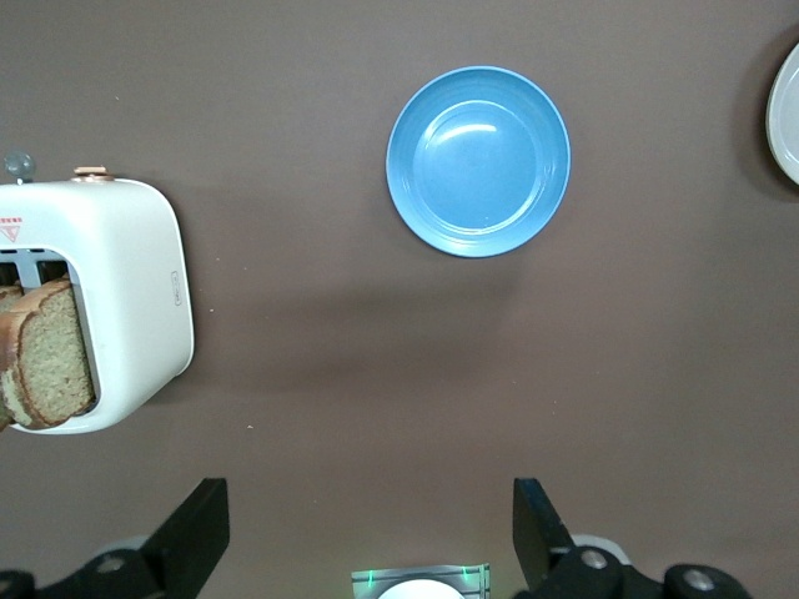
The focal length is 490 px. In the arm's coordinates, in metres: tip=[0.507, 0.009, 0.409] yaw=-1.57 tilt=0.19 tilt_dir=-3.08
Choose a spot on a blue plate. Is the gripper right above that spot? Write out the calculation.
Blue plate: at (478, 159)
Where the gripper would land: (390, 258)
Error right in the picture ≈ 0.101 m
Error up in the picture ≈ 0.109 m
Picture right, in the arm's axes = (cos(yaw), sin(yaw)) = (cos(-1.57), sin(-1.57)) = (0.001, -1.000)
Picture up, in the arm's axes = (-sin(yaw), cos(yaw)) = (1.000, 0.001)
Move = error right × picture right + error up × picture up = 0.101 × (0.001, -1.000) + 0.109 × (1.000, 0.001) = (0.109, -0.101) m
New position = tip + move = (0.507, 0.009) + (0.109, -0.101) = (0.616, -0.092) m
Length of the move = √(0.109² + (-0.101)²) = 0.149 m
Lined up (within 0.02 m)? 0.149 ≥ 0.02, so no
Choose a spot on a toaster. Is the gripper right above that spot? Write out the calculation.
Toaster: at (101, 230)
Where the gripper would land: (390, 258)
Error right in the picture ≈ -0.243 m
Error up in the picture ≈ 0.057 m
Picture right, in the arm's axes = (cos(yaw), sin(yaw)) = (cos(-1.57), sin(-1.57)) = (0.001, -1.000)
Picture up, in the arm's axes = (-sin(yaw), cos(yaw)) = (1.000, 0.001)
Move = error right × picture right + error up × picture up = -0.243 × (0.001, -1.000) + 0.057 × (1.000, 0.001) = (0.057, 0.243) m
New position = tip + move = (0.507, 0.009) + (0.057, 0.243) = (0.564, 0.252) m
Length of the move = √(0.057² + 0.243²) = 0.250 m
Lined up (within 0.02 m)? 0.250 ≥ 0.02, so no
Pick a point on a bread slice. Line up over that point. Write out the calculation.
Bread slice: at (45, 379)
Where the gripper would land: (390, 258)
Error right in the picture ≈ -0.268 m
Error up in the picture ≈ -0.051 m
Picture right, in the arm's axes = (cos(yaw), sin(yaw)) = (cos(-1.57), sin(-1.57)) = (0.001, -1.000)
Picture up, in the arm's axes = (-sin(yaw), cos(yaw)) = (1.000, 0.001)
Move = error right × picture right + error up × picture up = -0.268 × (0.001, -1.000) + (-0.051) × (1.000, 0.001) = (-0.051, 0.268) m
New position = tip + move = (0.507, 0.009) + (-0.051, 0.268) = (0.456, 0.277) m
Length of the move = √((-0.051)² + 0.268²) = 0.273 m
Already lined up (within 0.02 m)? 0.273 ≥ 0.02, so no
